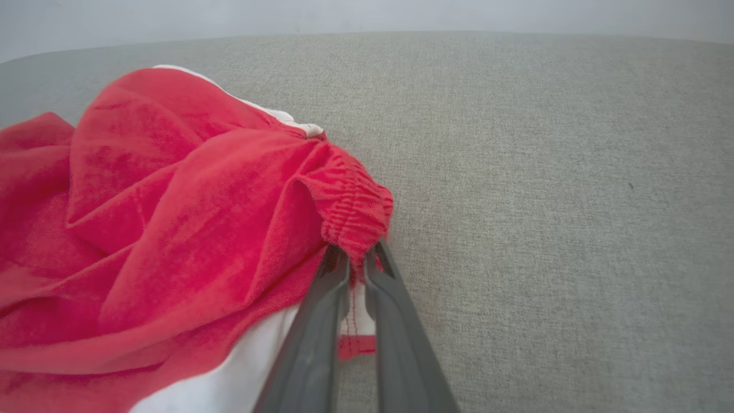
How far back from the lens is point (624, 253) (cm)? roughly 12.4 centimeters
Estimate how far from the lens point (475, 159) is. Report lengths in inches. roughly 6.0 inches
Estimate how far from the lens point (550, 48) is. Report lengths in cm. roughly 20.9 centimeters
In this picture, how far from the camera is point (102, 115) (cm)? roughly 12.1 centimeters
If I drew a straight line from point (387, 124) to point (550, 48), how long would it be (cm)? roughly 15.1 centimeters
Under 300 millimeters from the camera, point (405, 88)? yes
